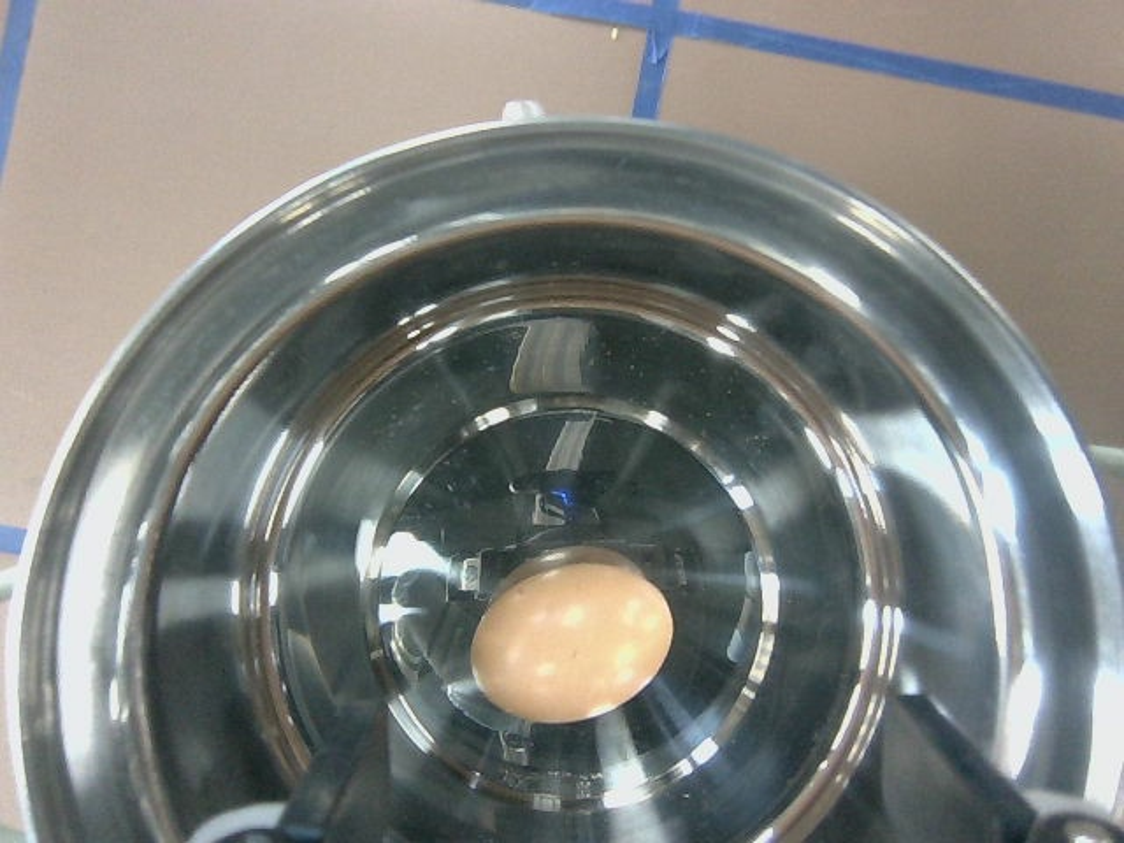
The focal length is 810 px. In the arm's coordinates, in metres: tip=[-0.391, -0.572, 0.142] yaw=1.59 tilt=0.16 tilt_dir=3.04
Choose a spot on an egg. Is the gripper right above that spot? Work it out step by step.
Egg: at (569, 634)
Where the gripper would land: (606, 640)
Gap right in the picture ≈ -0.010 m
Gap up in the picture ≈ 0.001 m
Picture right, in the arm's axes = (cos(yaw), sin(yaw)) = (cos(1.59), sin(1.59)) = (-0.019, 1.000)
Picture up, in the arm's axes = (-sin(yaw), cos(yaw)) = (-1.000, -0.019)
Move = gap right × picture right + gap up × picture up = -0.010 × (-0.019, 1.000) + 0.001 × (-1.000, -0.019) = (-0.001, -0.010) m
Goal = tip + move = (-0.391, -0.572) + (-0.001, -0.010) = (-0.392, -0.582) m
Distance to move = √((-0.001)² + (-0.010)²) = 0.010 m
Lined up (within 0.02 m)? 0.010 < 0.02, so yes
